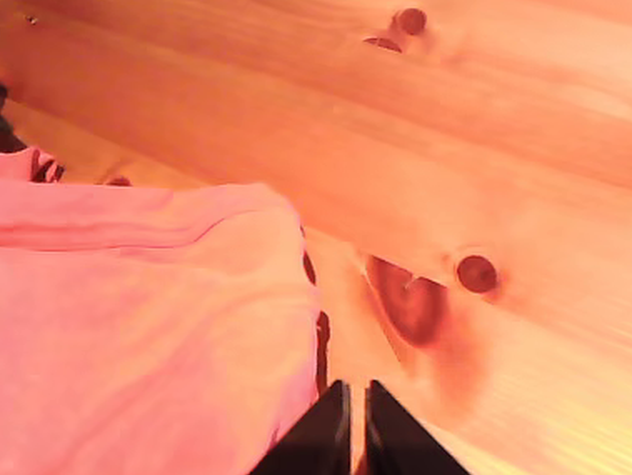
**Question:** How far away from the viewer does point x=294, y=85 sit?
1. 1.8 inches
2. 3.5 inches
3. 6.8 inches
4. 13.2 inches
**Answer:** 4

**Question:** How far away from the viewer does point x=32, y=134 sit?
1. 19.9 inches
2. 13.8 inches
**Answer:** 2

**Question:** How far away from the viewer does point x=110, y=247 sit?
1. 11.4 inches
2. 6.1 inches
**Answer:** 1

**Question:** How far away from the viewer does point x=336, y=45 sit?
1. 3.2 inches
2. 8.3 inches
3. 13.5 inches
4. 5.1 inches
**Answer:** 3

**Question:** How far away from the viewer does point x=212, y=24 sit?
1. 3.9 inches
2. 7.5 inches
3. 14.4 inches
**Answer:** 3

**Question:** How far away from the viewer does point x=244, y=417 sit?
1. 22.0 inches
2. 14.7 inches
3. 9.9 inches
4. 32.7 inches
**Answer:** 3

